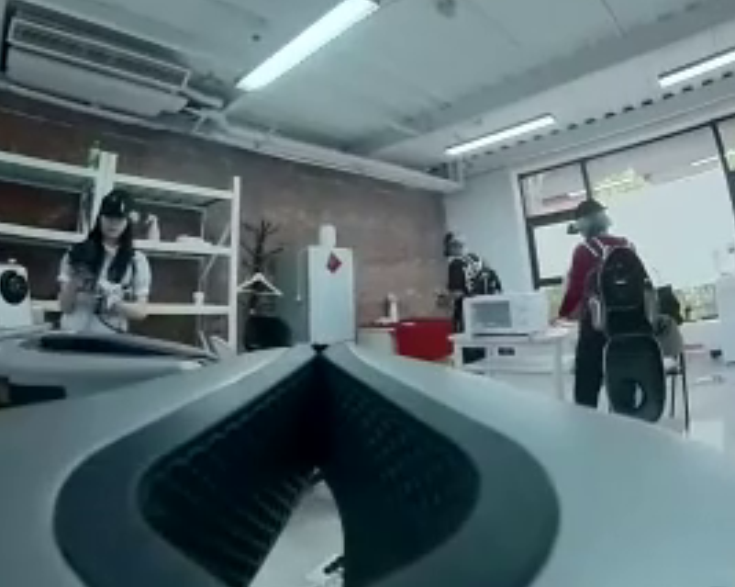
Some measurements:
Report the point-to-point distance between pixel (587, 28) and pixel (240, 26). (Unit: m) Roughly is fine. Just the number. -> 2.6
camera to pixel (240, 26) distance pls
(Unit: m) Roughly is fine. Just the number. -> 2.3
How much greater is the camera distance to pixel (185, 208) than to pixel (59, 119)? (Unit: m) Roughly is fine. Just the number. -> 0.8
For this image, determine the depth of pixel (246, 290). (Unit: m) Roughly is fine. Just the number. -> 3.4
